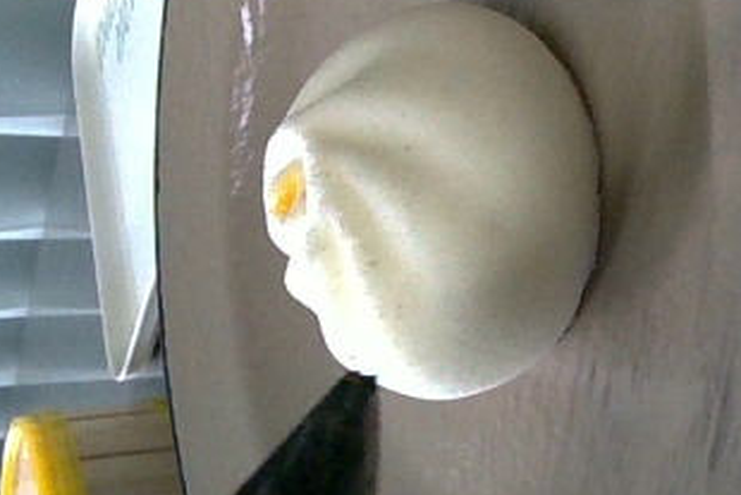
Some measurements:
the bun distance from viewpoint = 12.1 cm
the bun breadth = 4.5 cm
